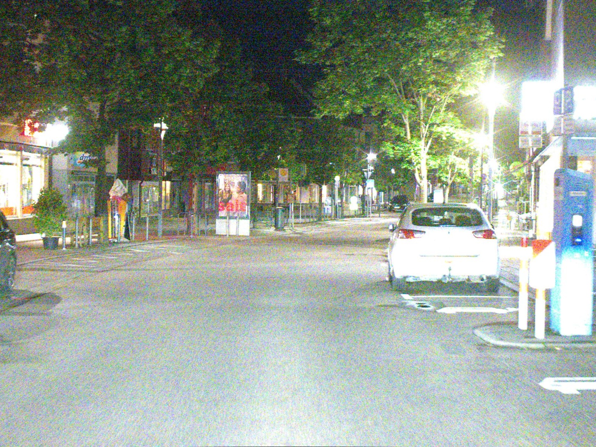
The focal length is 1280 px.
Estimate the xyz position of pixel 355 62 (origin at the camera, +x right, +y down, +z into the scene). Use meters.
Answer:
(1.62, -4.52, 36.04)

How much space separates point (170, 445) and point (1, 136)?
36.9 meters

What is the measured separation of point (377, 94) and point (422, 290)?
16.4 metres

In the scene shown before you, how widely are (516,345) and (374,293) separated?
7648mm

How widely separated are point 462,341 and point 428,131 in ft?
83.9

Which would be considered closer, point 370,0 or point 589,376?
point 589,376

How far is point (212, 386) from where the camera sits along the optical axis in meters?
10.4

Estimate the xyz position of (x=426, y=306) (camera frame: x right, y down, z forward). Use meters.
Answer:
(1.81, 1.16, 17.92)

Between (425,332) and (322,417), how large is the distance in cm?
586

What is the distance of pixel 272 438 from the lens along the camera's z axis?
8.25 m

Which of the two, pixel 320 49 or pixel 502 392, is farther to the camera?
pixel 320 49

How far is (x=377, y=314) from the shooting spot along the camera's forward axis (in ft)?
55.2

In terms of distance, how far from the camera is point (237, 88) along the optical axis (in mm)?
50861

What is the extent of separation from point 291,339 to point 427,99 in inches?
992

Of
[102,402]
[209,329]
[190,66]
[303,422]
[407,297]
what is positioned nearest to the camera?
[303,422]

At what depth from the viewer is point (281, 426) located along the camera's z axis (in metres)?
8.64

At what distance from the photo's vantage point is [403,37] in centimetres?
3791

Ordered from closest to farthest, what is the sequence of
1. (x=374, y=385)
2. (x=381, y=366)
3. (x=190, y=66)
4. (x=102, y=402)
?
(x=102, y=402) → (x=374, y=385) → (x=381, y=366) → (x=190, y=66)

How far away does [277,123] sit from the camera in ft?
209

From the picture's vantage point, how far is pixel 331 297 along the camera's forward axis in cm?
1951

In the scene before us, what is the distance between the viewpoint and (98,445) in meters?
8.02

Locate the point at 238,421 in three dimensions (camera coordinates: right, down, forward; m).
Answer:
(-0.41, 1.36, 8.80)

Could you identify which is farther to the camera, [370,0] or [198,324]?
[370,0]
